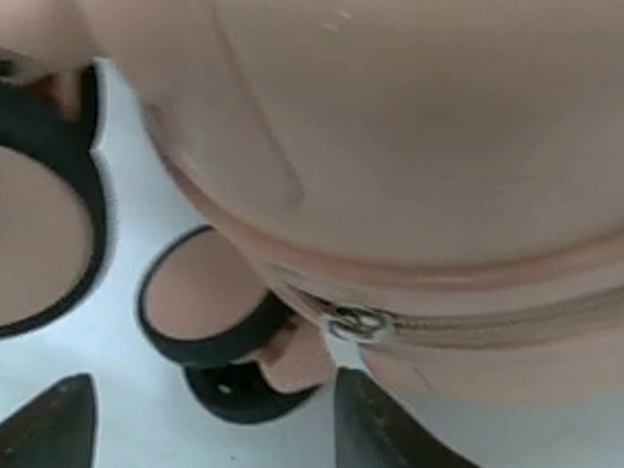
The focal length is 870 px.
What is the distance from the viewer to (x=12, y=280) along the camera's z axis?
0.487 feet

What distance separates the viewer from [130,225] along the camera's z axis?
0.36 metres

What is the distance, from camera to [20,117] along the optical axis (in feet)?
0.43

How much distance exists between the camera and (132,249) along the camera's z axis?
1.159ft

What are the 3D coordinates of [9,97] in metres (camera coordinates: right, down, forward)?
(-0.046, -0.021, 0.131)

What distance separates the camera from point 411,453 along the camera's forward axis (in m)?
0.10

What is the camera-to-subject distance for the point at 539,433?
280 mm

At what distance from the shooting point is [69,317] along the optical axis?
346 mm

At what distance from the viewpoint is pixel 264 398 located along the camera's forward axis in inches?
11.51

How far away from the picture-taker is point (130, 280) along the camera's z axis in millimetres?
346

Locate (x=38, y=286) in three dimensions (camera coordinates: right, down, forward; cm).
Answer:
(-4.8, 0.9, 15.1)
